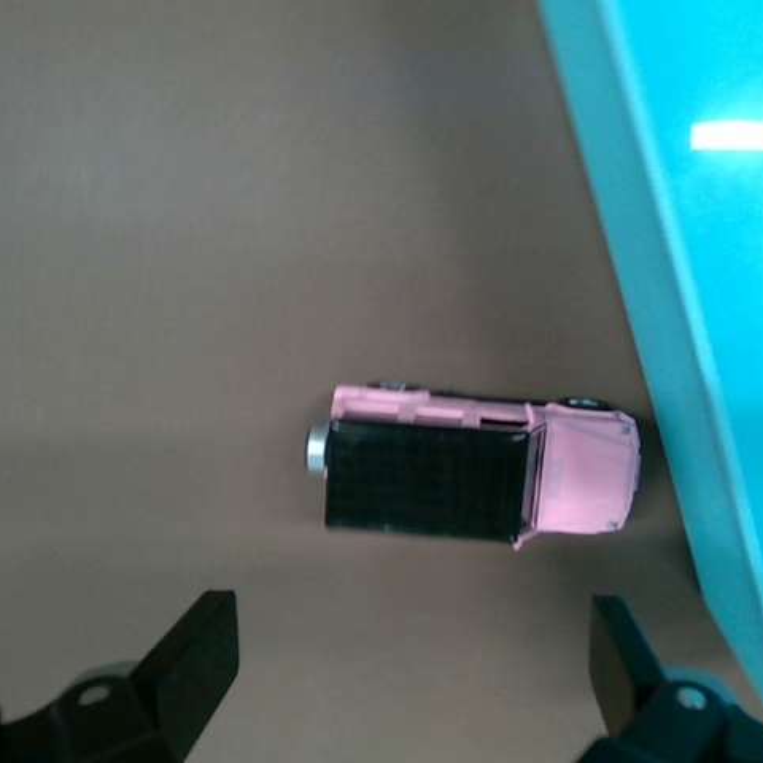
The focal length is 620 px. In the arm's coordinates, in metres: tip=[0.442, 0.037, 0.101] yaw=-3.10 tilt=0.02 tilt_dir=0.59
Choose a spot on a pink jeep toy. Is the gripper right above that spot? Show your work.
Pink jeep toy: at (412, 460)
Where the gripper would land: (432, 521)
Offset right in the picture ≈ -0.007 m
Offset up in the picture ≈ 0.023 m
Picture right, in the arm's axes = (cos(yaw), sin(yaw)) = (cos(-3.10), sin(-3.10)) = (-0.999, -0.042)
Picture up, in the arm's axes = (-sin(yaw), cos(yaw)) = (0.042, -0.999)
Move = offset right × picture right + offset up × picture up = -0.007 × (-0.999, -0.042) + 0.023 × (0.042, -0.999) = (0.008, -0.023) m
Target = tip + move = (0.442, 0.037) + (0.008, -0.023) = (0.450, 0.014) m
Length of the move = √(0.008² + (-0.023)²) = 0.024 m
Lined up (within 0.02 m)? 0.024 ≥ 0.02, so no
